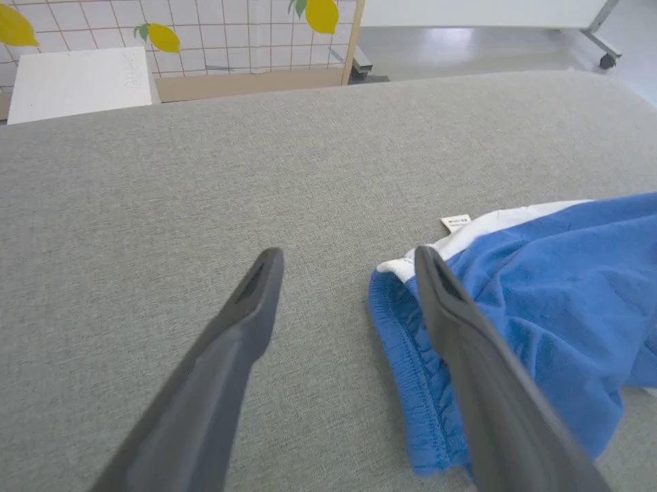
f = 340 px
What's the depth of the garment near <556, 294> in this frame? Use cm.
17.6 cm
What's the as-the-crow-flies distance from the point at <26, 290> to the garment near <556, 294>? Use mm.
293 mm
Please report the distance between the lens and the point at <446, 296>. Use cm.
8.7 cm
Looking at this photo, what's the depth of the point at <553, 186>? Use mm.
300 mm
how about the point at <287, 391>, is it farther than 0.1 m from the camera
yes
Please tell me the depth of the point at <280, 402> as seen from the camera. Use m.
0.178 m
